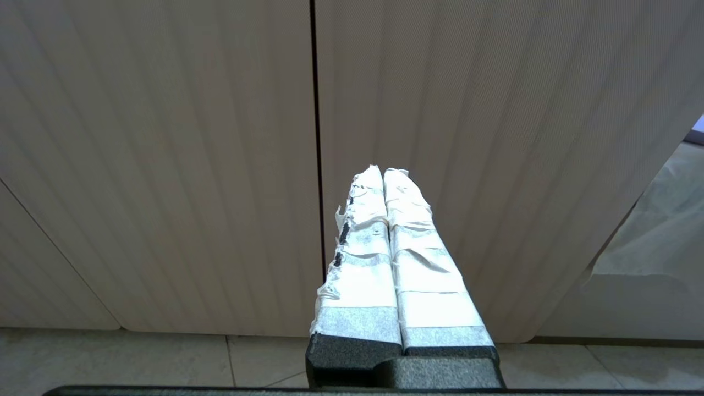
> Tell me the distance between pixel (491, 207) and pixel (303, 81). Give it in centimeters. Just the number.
28.3
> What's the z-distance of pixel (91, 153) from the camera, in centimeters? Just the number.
40.6
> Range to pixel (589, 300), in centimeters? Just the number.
62.3
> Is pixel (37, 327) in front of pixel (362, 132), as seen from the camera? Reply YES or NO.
NO
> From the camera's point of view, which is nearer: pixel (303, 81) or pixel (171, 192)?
pixel (303, 81)
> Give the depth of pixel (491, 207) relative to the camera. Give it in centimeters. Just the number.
46.1
